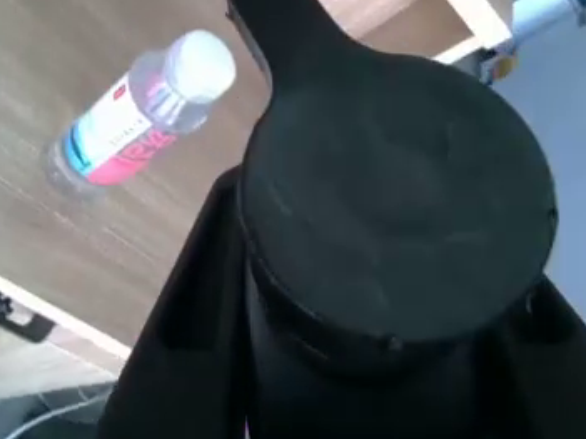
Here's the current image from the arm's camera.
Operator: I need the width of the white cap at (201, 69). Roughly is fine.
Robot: 4 centimeters.
